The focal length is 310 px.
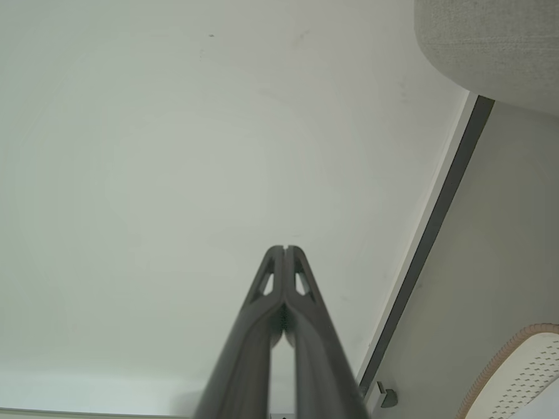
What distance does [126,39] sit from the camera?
57.3 centimetres

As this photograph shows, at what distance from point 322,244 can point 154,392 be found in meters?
0.821

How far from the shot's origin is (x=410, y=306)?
2.866 feet

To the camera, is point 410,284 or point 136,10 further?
point 410,284

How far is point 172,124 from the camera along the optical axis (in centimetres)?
64.4

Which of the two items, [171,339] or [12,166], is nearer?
[12,166]

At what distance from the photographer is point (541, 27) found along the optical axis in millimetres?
194

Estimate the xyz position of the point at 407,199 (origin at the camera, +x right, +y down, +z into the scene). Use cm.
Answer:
(31.3, -2.4, 74.3)

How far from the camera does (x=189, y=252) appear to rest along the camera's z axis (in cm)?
78.5

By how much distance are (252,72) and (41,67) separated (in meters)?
0.393

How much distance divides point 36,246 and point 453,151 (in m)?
1.021

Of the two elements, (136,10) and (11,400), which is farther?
(11,400)

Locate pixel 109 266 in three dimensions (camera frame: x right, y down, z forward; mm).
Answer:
(-441, 147, 791)

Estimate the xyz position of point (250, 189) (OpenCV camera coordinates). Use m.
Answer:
(-0.068, -0.046, 0.712)

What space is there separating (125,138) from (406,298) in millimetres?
841

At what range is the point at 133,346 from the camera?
0.927m

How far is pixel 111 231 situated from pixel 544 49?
818 millimetres

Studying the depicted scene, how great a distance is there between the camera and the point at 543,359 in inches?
14.86

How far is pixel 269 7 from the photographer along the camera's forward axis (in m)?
0.561

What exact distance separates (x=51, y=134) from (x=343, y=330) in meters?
0.909

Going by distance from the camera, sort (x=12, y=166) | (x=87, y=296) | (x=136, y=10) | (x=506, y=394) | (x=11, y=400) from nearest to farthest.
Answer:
(x=506, y=394) < (x=136, y=10) < (x=12, y=166) < (x=87, y=296) < (x=11, y=400)

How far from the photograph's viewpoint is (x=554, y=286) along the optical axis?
1.530ft

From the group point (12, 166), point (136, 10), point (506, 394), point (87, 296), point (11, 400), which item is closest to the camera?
point (506, 394)
